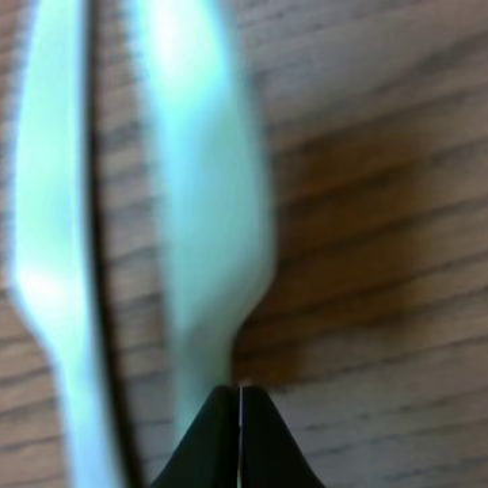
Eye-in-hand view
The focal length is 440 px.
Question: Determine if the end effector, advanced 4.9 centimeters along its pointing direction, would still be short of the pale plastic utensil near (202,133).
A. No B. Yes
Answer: A. No

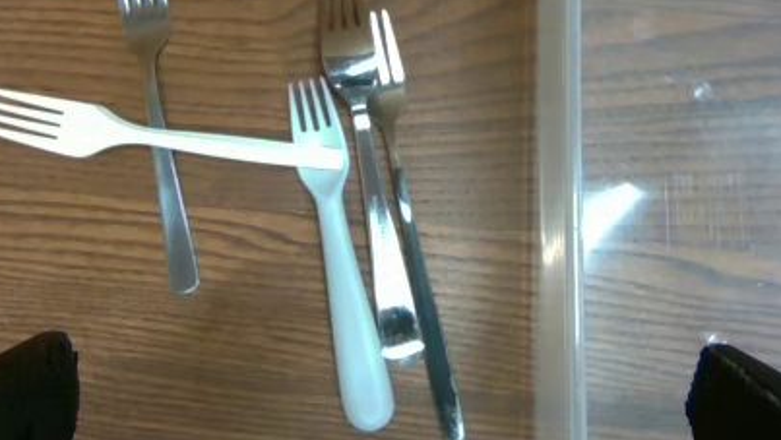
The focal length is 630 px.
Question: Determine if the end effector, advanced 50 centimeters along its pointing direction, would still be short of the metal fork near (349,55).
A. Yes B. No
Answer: B. No

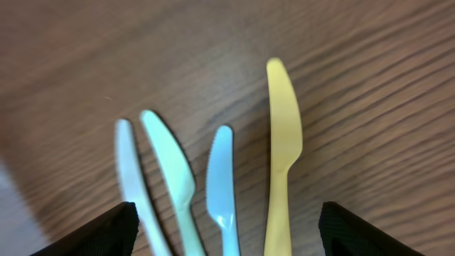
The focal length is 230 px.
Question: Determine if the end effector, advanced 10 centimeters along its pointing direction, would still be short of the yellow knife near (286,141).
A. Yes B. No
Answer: B. No

